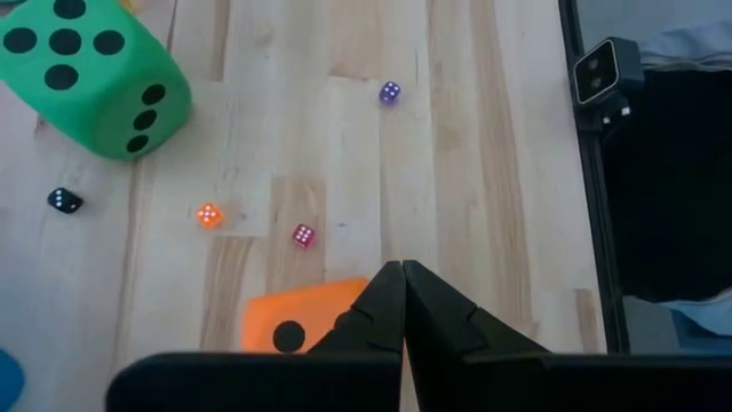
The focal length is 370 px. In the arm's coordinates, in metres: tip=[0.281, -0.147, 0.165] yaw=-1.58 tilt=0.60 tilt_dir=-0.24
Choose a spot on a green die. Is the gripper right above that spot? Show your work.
Green die: pixel (87, 66)
Spot straight below the gripper: (346, 287)
Offset right in the image ≈ -0.160 m
Offset up in the image ≈ 0.122 m
Image right, in the arm's axes = (cos(yaw), sin(yaw)) = (cos(-1.58), sin(-1.58)) = (-0.009, -1.000)
Image up, in the arm's axes = (-sin(yaw), cos(yaw)) = (1.000, -0.009)
Move = offset right × image right + offset up × image up = -0.160 × (-0.009, -1.000) + 0.122 × (1.000, -0.009) = (0.123, 0.159) m
Target = tip + move = (0.281, -0.147) + (0.123, 0.159) = (0.404, 0.012) m
Distance to move = √(0.123² + 0.159²) = 0.201 m
Lined up (within 0.02 m)? 0.201 ≥ 0.02, so no
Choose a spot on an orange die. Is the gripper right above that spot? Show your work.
Orange die: pixel (209, 216)
Spot straight below the gripper: (346, 287)
Offset right in the image ≈ -0.101 m
Offset up in the image ≈ 0.049 m
Image right, in the arm's axes = (cos(yaw), sin(yaw)) = (cos(-1.58), sin(-1.58)) = (-0.009, -1.000)
Image up, in the arm's axes = (-sin(yaw), cos(yaw)) = (1.000, -0.009)
Move = offset right × image right + offset up × image up = -0.101 × (-0.009, -1.000) + 0.049 × (1.000, -0.009) = (0.050, 0.101) m
Target = tip + move = (0.281, -0.147) + (0.050, 0.101) = (0.331, -0.046) m
Distance to move = √(0.050² + 0.101²) = 0.113 m
Lined up (within 0.02 m)? 0.113 ≥ 0.02, so no
